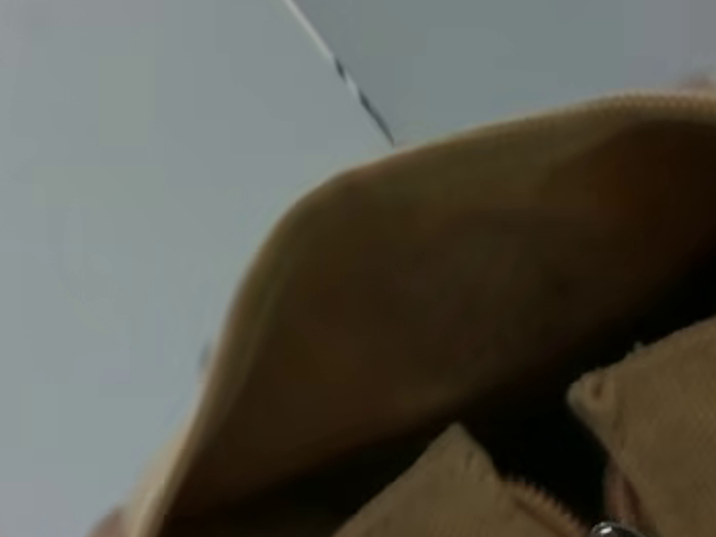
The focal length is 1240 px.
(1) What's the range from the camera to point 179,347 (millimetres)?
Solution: 899mm
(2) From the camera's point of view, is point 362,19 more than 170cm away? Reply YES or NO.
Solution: NO
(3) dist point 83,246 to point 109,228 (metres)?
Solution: 0.024m
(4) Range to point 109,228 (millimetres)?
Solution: 888mm
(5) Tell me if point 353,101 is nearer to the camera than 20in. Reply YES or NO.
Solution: NO
